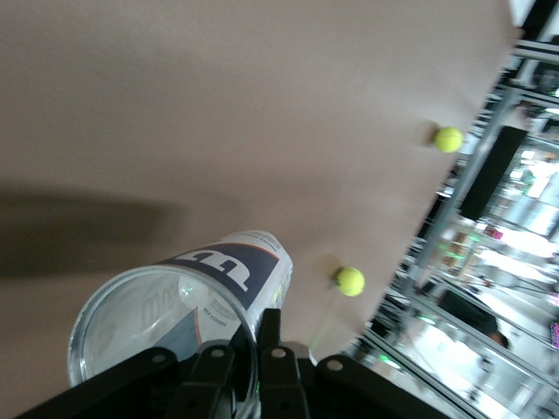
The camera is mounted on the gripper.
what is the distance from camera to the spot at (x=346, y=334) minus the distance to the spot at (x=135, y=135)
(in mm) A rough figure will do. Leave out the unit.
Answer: 977
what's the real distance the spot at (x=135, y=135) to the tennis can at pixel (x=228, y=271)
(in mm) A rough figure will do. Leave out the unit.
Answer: 178
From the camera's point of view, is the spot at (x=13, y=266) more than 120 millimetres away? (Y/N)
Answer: Y.
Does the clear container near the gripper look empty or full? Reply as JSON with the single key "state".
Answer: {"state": "empty"}
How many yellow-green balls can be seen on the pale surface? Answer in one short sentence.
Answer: There are two yellow-green balls.
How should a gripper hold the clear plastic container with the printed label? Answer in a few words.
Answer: Gently, without crushing its sides
